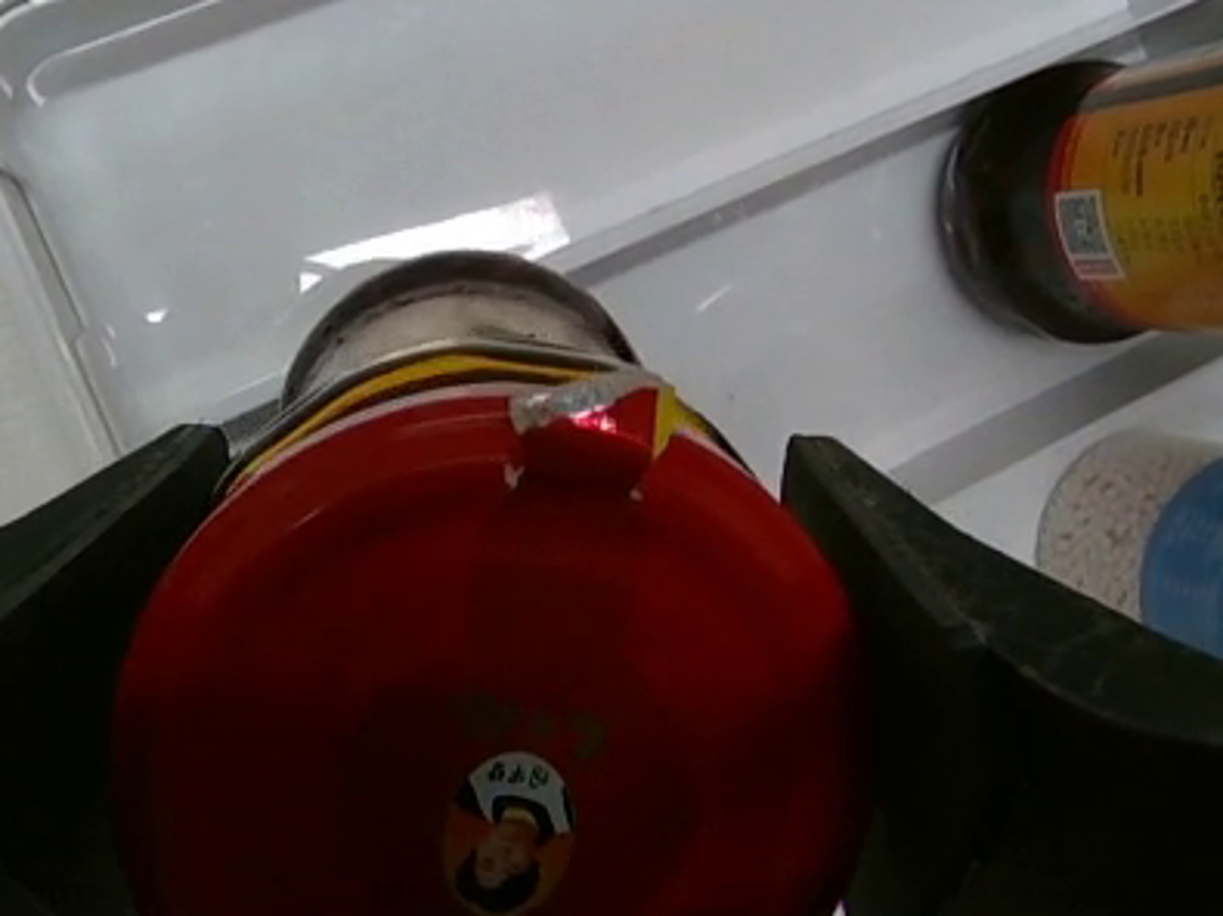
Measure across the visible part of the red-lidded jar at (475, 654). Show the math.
Physical size ≈ 6.5 cm
Opposite edges: (131, 654), (859, 654)
Size in pixels = 859 - 131 = 728 px
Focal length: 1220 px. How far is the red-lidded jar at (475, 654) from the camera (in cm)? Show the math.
Depth = focal length * physical size / size in pixels = 1220 * 6.5 / 728 = 10.9 cm
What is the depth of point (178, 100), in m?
0.25
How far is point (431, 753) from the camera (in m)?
0.11
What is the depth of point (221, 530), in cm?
11.1
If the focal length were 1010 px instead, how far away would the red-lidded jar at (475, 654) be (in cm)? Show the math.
Depth = focal length * physical size / size in pixels = 1010 * 6.5 / 728 = 9.0 cm
